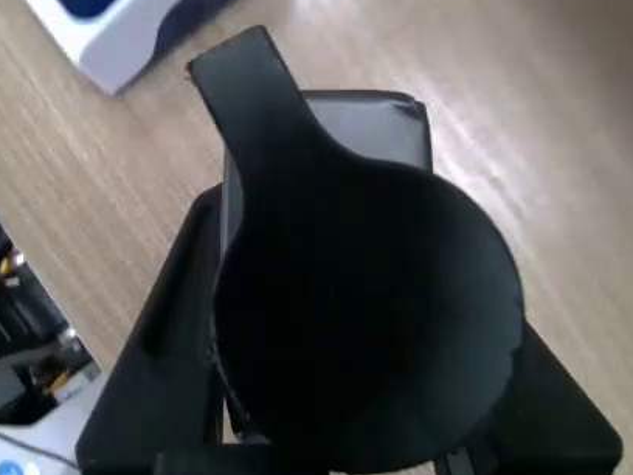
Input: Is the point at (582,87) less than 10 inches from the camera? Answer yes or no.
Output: Yes
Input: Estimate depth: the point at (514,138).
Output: 8.1 inches
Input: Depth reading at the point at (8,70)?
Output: 7.9 inches
